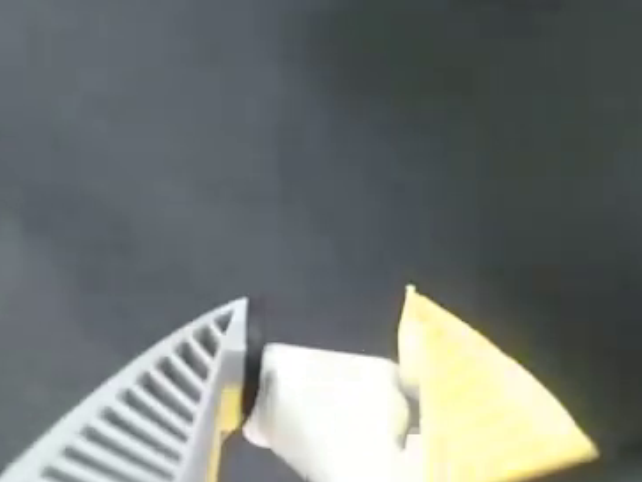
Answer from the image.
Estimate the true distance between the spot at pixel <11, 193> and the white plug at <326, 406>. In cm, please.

~12.1 centimeters

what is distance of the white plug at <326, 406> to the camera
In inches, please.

~4.4 inches

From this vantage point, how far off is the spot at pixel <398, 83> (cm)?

~19.2 centimeters

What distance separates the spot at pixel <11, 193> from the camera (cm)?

~19.8 centimeters

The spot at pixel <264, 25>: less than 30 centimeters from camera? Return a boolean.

true

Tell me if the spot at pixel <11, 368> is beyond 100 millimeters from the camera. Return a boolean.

true

